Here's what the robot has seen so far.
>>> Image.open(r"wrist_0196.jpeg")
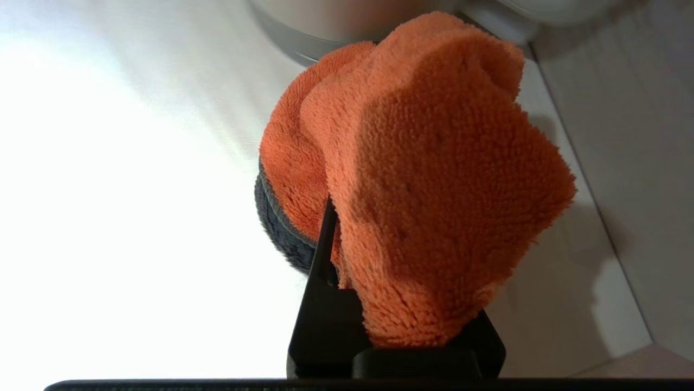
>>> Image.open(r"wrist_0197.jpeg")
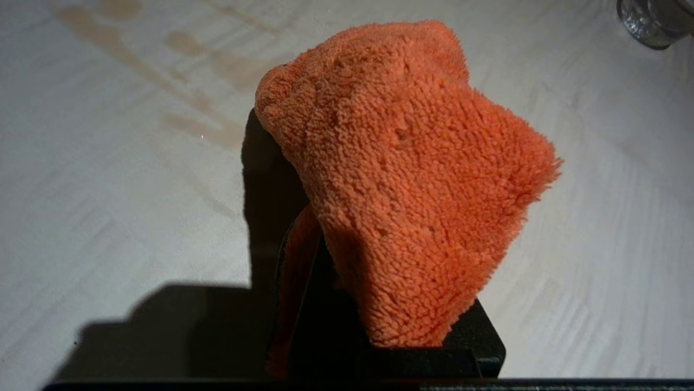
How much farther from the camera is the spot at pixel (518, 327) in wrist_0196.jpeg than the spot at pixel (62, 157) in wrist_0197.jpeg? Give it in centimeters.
8.4cm
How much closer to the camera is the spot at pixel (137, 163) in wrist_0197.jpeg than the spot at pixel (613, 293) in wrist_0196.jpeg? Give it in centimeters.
7.1cm
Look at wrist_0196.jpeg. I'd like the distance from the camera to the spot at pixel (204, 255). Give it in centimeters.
22.5cm
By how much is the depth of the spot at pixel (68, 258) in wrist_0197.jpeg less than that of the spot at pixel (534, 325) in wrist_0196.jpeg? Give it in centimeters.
9.4cm
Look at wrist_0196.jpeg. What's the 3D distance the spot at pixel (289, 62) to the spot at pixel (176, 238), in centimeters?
13.3cm
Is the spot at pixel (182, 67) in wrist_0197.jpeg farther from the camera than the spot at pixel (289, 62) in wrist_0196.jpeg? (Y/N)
N
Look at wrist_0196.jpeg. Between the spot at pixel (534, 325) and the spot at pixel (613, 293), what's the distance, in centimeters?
5.1cm
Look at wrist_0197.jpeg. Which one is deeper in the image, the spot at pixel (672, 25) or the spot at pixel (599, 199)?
The spot at pixel (672, 25)
